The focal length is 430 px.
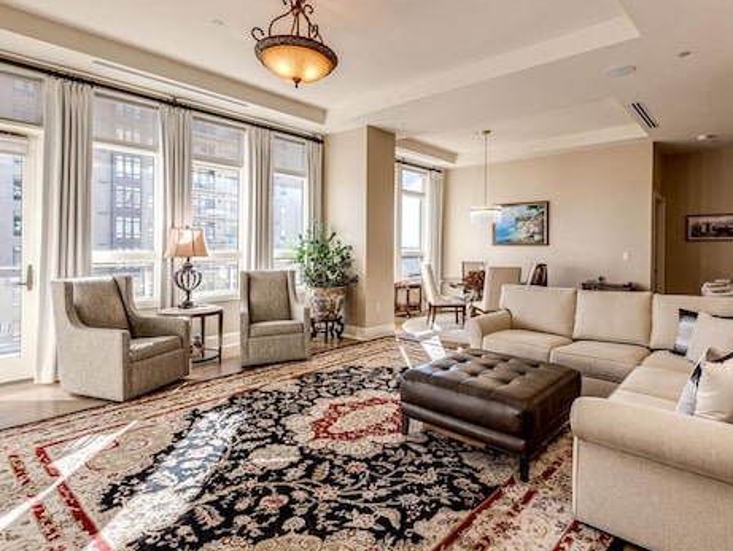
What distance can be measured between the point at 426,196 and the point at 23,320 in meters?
6.73

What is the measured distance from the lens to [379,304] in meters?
6.23

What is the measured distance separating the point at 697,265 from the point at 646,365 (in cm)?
530

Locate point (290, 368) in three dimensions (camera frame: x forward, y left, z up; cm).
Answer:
(460, 77, -97)

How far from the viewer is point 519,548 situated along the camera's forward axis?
6.03 ft

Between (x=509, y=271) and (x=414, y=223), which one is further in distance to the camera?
(x=414, y=223)

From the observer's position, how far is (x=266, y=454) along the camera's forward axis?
9.03 feet

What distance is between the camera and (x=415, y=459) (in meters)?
2.61

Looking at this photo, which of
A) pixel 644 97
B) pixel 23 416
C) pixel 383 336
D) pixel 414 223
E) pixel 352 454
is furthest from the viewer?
pixel 414 223

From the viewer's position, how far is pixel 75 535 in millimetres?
2082

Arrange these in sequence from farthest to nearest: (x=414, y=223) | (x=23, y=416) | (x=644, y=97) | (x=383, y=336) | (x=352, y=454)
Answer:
(x=414, y=223) > (x=383, y=336) > (x=644, y=97) > (x=23, y=416) > (x=352, y=454)

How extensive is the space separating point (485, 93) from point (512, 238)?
13.4ft

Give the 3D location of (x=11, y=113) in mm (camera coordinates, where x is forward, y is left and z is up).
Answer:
(4193, 3192, 1477)

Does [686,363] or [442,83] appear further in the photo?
[442,83]

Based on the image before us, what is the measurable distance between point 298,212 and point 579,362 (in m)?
4.51

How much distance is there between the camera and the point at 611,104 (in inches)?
210

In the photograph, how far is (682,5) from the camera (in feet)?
8.74

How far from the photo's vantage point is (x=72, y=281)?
4.06m

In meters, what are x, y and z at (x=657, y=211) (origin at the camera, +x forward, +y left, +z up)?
(6.73, -4.92, 1.09)

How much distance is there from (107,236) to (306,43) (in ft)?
10.5

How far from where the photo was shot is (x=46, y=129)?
14.2 feet

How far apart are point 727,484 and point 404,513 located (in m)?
1.36

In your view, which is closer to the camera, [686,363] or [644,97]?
[686,363]
